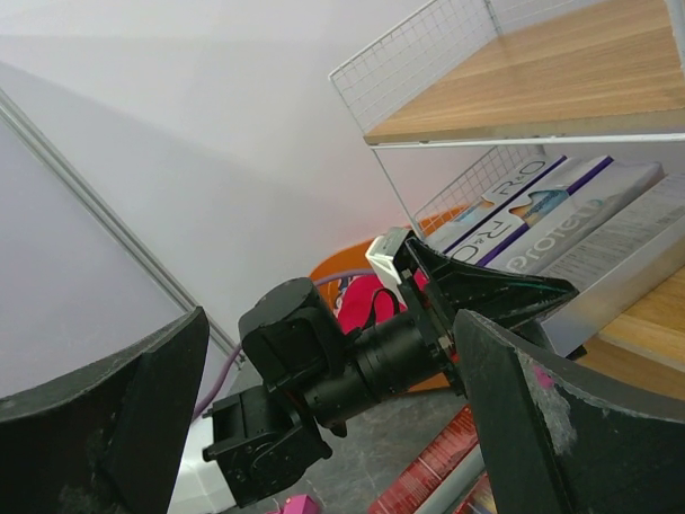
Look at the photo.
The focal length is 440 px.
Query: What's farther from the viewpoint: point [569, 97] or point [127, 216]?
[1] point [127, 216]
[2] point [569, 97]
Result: [1]
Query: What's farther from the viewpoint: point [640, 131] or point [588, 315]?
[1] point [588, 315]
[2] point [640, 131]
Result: [1]
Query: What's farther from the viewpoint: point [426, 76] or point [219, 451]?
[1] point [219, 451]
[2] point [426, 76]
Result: [2]
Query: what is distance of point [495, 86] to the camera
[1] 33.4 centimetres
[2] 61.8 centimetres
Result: [1]
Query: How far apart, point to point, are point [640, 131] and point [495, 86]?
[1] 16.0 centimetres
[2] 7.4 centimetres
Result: [1]
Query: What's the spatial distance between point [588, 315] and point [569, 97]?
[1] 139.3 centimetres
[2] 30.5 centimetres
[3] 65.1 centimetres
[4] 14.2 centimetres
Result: [4]
